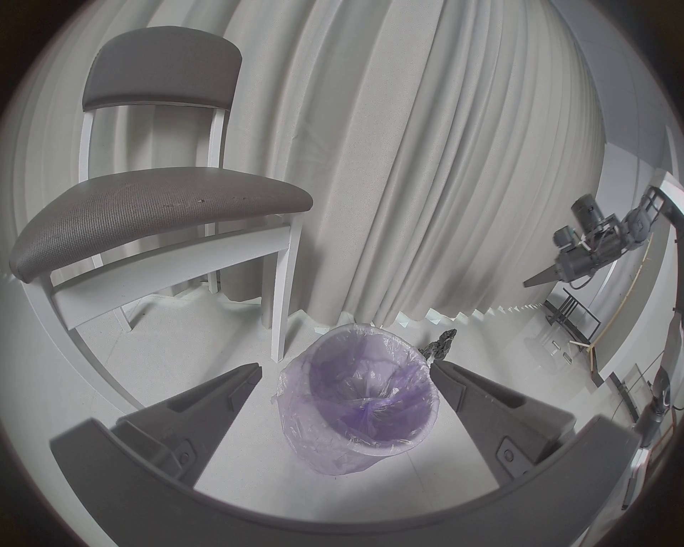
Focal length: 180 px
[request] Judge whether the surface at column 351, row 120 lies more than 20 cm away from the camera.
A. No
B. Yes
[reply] B. Yes
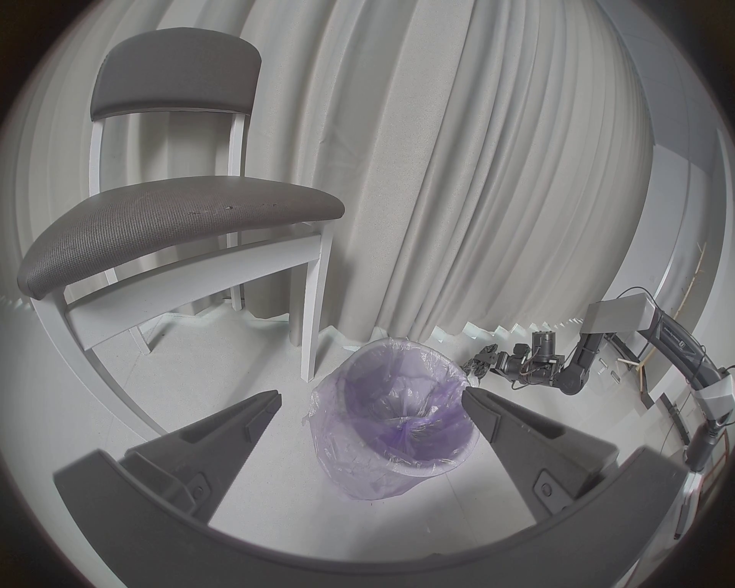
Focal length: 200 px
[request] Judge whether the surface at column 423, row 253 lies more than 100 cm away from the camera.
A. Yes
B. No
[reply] B. No
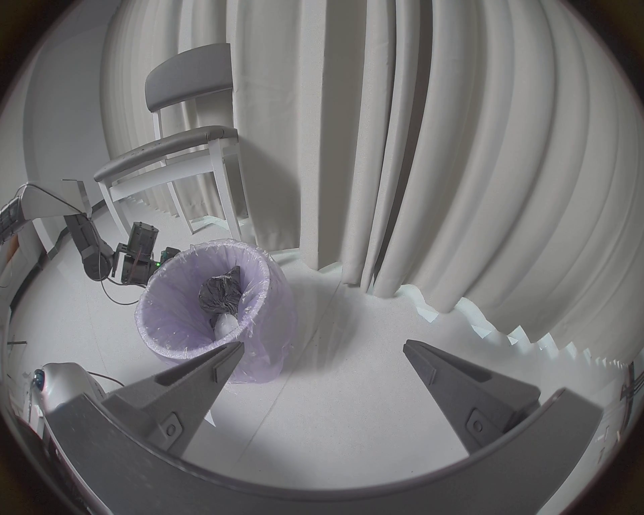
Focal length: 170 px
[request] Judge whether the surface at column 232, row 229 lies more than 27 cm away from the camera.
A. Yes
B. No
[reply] A. Yes
